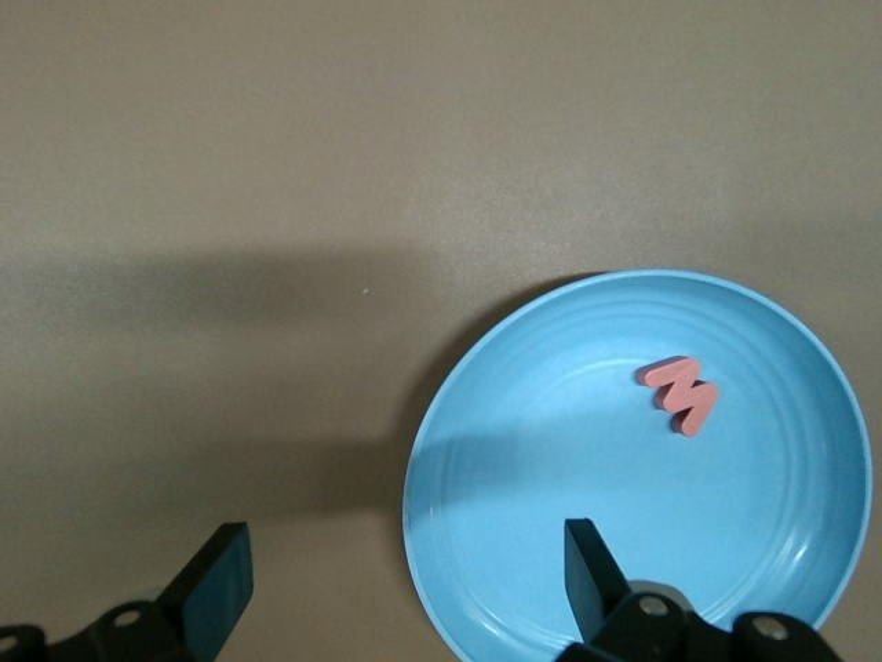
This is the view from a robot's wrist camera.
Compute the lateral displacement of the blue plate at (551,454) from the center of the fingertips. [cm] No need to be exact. 6 cm to the right
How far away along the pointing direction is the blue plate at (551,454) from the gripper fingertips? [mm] 69 mm
